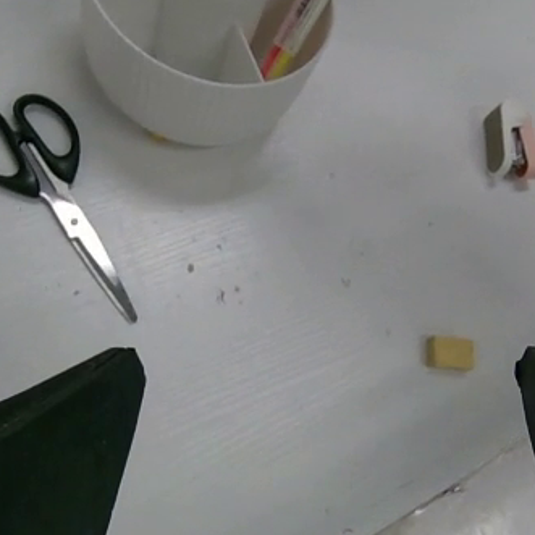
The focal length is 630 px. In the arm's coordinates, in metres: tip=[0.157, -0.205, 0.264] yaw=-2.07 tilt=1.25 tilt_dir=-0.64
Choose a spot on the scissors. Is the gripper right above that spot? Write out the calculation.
Scissors: pixel (33, 157)
Where the gripper would land: (187, 452)
Error right in the image ≈ -0.107 m
Error up in the image ≈ 0.172 m
Image right, in the arm's axes = (cos(yaw), sin(yaw)) = (cos(-2.07), sin(-2.07)) = (-0.479, -0.878)
Image up, in the arm's axes = (-sin(yaw), cos(yaw)) = (0.878, -0.479)
Move = error right × image right + error up × image up = -0.107 × (-0.479, -0.878) + 0.172 × (0.878, -0.479) = (0.202, 0.012) m
Goal = tip + move = (0.157, -0.205) + (0.202, 0.012) = (0.359, -0.193) m
Distance to move = √(0.202² + 0.012²) = 0.202 m
Lined up (within 0.02 m)? 0.202 ≥ 0.02, so no
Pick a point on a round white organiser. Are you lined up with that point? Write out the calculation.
Round white organiser: pixel (233, 105)
Where the gripper would land: (187, 452)
Error right in the image ≈ 0.002 m
Error up in the image ≈ 0.189 m
Image right, in the arm's axes = (cos(yaw), sin(yaw)) = (cos(-2.07), sin(-2.07)) = (-0.479, -0.878)
Image up, in the arm's axes = (-sin(yaw), cos(yaw)) = (0.878, -0.479)
Move = error right × image right + error up × image up = 0.002 × (-0.479, -0.878) + 0.189 × (0.878, -0.479) = (0.165, -0.092) m
Goal = tip + move = (0.157, -0.205) + (0.165, -0.092) = (0.322, -0.297) m
Distance to move = √(0.165² + (-0.092)²) = 0.189 m
Lined up (within 0.02 m)? 0.189 ≥ 0.02, so no
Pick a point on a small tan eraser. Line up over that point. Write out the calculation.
Small tan eraser: pixel (445, 351)
Where the gripper would land: (187, 452)
Error right in the image ≈ 0.175 m
Error up in the image ≈ 0.074 m
Image right, in the arm's axes = (cos(yaw), sin(yaw)) = (cos(-2.07), sin(-2.07)) = (-0.479, -0.878)
Image up, in the arm's axes = (-sin(yaw), cos(yaw)) = (0.878, -0.479)
Move = error right × image right + error up × image up = 0.175 × (-0.479, -0.878) + 0.074 × (0.878, -0.479) = (-0.019, -0.189) m
Goal = tip + move = (0.157, -0.205) + (-0.019, -0.189) = (0.138, -0.394) m
Distance to move = √((-0.019)² + (-0.189)²) = 0.190 m
Lined up to begin with (within 0.02 m)? 0.190 ≥ 0.02, so no
